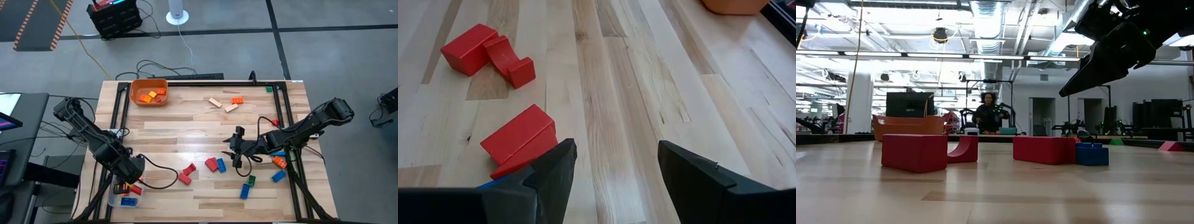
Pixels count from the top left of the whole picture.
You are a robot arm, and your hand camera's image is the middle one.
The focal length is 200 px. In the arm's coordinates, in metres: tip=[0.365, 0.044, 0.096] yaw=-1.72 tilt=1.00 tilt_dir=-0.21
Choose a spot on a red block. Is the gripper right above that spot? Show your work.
Red block: at (519, 140)
Going straight down, the gripper lands at: (601, 196)
Error right in the picture ≈ -0.075 m
Error up in the picture ≈ 0.036 m
Picture right, in the arm's axes = (cos(yaw), sin(yaw)) = (cos(-1.72), sin(-1.72)) = (-0.149, -0.989)
Picture up, in the arm's axes = (-sin(yaw), cos(yaw)) = (0.989, -0.149)
Move = error right * picture right + error up * picture up = -0.075 * (-0.149, -0.989) + 0.036 * (0.989, -0.149) = (0.047, 0.069) m
Target = tip + move = (0.365, 0.044) + (0.047, 0.069) = (0.412, 0.113) m
Length of the move = sqrt(0.047^2 + 0.069^2) = 0.083 m
Lined up (within 0.02 m)? 0.083 >= 0.02, so no
